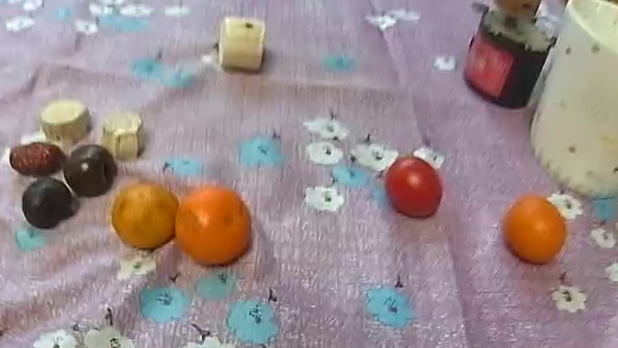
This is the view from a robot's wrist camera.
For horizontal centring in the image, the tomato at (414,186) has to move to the left.
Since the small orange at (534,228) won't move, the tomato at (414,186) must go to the right in the image to meet it.
